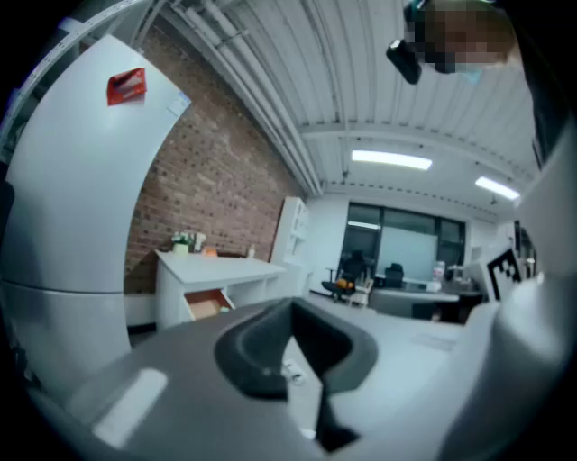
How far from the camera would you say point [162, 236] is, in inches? About 32.7 inches from the camera.
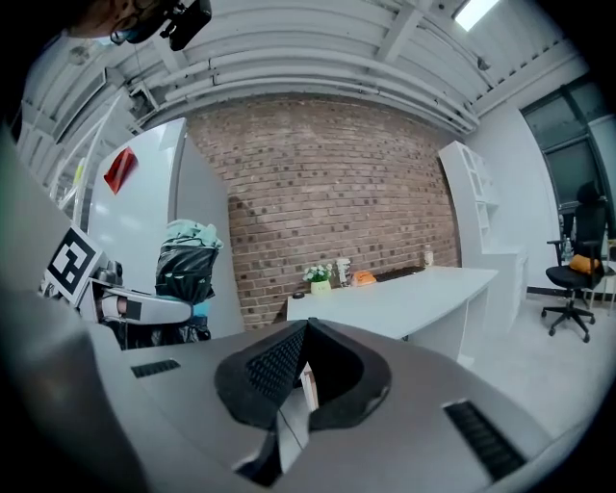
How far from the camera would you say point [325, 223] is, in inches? About 37.3 inches from the camera.
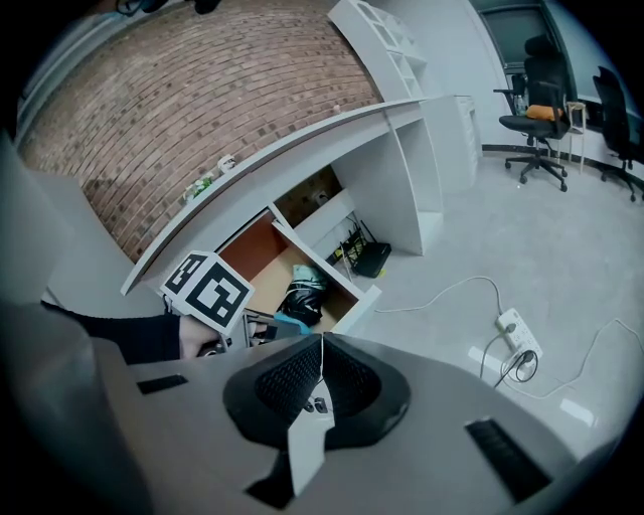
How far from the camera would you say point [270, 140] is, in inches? About 26.6 inches from the camera.
